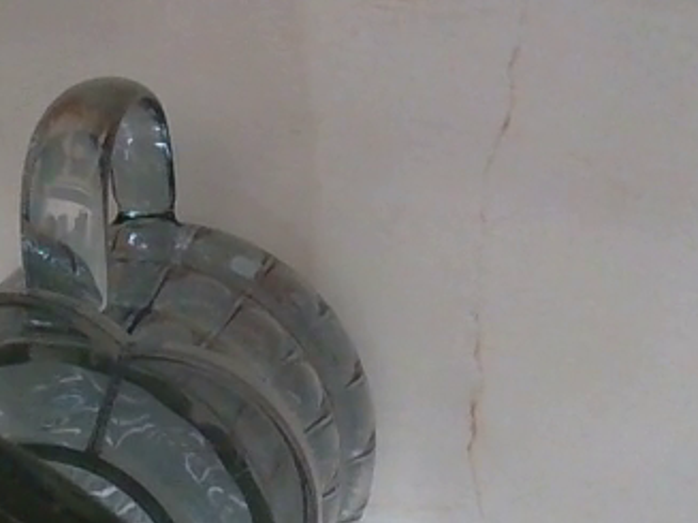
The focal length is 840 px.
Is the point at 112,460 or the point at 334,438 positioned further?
the point at 334,438

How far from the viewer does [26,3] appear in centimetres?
21.6

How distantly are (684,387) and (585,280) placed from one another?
3.7 centimetres

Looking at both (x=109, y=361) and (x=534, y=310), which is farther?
(x=534, y=310)

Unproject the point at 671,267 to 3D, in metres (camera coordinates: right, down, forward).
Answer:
(0.078, 0.002, 0.221)

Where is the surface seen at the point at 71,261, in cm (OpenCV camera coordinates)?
(-4.6, 0.0, 13.7)

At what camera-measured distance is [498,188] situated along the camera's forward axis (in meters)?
0.220

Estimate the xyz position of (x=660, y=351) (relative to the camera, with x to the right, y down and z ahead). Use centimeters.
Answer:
(7.7, 2.3, 22.3)

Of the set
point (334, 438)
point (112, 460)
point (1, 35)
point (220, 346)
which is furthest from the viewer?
point (1, 35)

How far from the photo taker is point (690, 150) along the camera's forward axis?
22.0cm

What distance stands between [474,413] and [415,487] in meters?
0.026

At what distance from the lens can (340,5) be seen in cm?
21.7

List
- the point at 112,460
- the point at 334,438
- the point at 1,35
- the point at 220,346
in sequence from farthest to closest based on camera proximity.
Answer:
the point at 1,35 > the point at 334,438 > the point at 220,346 > the point at 112,460

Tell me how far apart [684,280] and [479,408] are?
0.059 m

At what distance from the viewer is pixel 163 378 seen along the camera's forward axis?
0.129m

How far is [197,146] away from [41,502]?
0.169 m

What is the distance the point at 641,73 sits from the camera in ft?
0.716

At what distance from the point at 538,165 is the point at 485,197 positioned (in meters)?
0.015

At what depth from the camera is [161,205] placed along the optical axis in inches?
7.73

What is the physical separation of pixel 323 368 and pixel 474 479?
6.2 cm

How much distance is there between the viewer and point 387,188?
0.220m

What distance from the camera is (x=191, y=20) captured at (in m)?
0.216

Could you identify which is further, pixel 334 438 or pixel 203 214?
pixel 203 214
